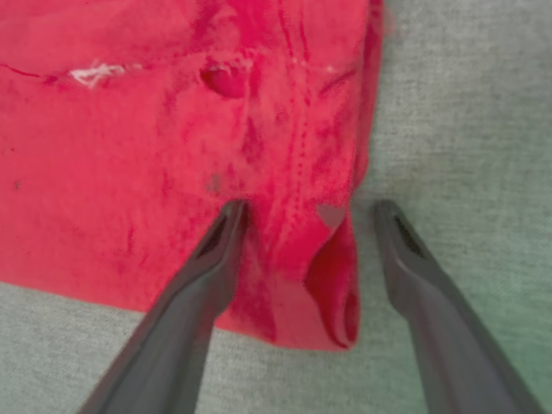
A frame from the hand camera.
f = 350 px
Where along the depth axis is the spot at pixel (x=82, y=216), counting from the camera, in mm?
Roughly 122 mm.
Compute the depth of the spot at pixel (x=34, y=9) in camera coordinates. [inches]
Around 4.8 in.
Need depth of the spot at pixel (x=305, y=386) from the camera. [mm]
About 105 mm.
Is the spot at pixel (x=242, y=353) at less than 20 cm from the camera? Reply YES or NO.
YES.
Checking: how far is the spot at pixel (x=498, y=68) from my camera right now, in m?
Roughly 0.077 m from the viewpoint.
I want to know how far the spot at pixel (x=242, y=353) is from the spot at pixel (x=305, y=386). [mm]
It comes to 22 mm.
